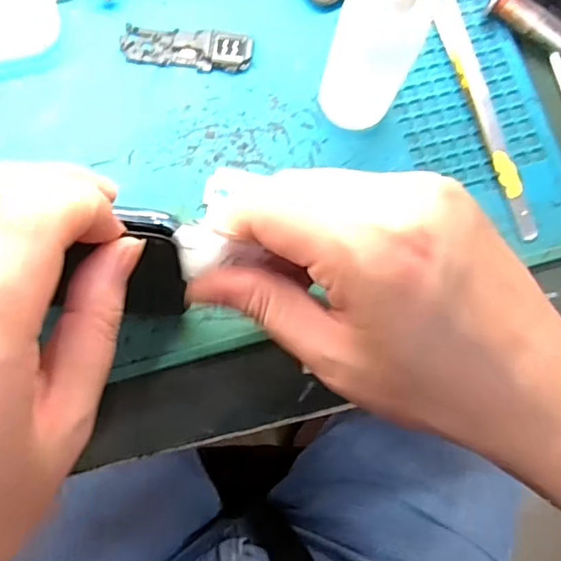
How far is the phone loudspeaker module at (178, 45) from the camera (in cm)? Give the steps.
Endpoints: (120, 45), (253, 54)
True span ≈ 6.5 cm
Span in the image = √((253 − 120)² + (54 − 45)²) = 133 px
Focal length ≈ 550 px
Depth = focal length × true span / span in the image = 550 × 6.5 / 133 = 26.9 cm
